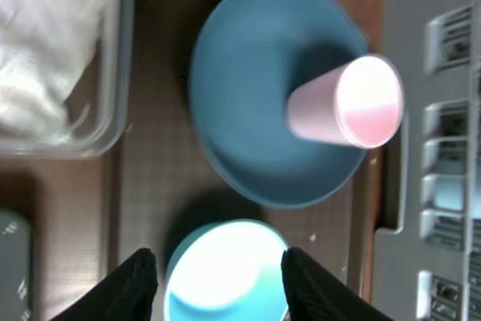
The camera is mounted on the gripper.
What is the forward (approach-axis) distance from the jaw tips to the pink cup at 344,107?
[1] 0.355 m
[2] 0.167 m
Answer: 2
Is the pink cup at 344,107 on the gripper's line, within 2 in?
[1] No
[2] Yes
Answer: 1
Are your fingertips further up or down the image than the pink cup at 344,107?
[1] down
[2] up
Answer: 1
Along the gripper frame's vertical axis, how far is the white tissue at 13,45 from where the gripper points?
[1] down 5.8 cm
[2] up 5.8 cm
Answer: 2
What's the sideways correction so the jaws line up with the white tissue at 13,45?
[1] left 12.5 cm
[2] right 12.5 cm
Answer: 1
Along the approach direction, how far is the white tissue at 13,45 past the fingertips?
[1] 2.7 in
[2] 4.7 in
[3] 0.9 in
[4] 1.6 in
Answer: 2
